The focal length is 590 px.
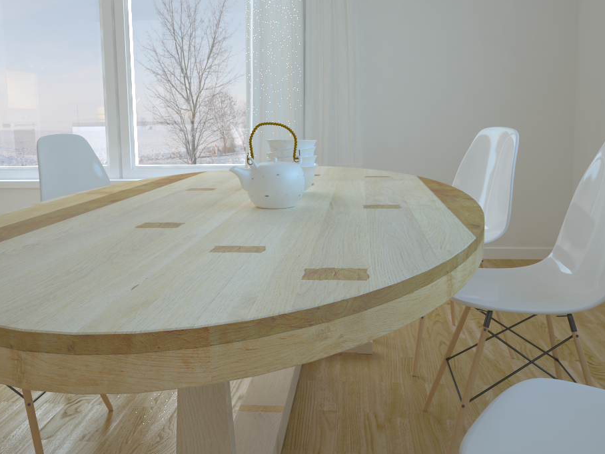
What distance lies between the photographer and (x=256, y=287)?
77 centimetres

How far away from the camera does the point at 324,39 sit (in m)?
3.74

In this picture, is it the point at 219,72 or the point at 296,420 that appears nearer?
the point at 296,420

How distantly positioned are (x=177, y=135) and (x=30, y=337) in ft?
11.9

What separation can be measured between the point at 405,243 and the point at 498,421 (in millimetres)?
312

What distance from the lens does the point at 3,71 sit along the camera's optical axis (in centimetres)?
416

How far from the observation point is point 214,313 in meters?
0.68

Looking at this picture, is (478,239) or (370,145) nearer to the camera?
(478,239)

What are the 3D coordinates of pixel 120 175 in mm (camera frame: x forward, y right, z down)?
(4206, -1300, -368)

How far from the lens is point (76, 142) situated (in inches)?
99.8

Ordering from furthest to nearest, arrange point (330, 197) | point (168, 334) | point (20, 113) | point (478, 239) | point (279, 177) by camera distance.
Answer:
1. point (20, 113)
2. point (330, 197)
3. point (279, 177)
4. point (478, 239)
5. point (168, 334)

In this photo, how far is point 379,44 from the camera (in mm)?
3781

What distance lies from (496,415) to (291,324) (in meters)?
0.47

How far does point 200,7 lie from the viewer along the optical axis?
3938mm

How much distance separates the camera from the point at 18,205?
13.9ft

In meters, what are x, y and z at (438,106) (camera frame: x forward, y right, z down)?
(3.82, 0.89, -0.79)

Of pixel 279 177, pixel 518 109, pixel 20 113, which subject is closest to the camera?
pixel 279 177

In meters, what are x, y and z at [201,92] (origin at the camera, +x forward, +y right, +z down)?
(4.05, -0.70, -0.94)

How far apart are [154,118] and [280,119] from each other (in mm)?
942

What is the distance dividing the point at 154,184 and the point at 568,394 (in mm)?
1472

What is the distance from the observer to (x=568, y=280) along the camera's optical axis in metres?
1.69

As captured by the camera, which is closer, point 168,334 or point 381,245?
point 168,334

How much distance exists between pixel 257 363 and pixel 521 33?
3.62m
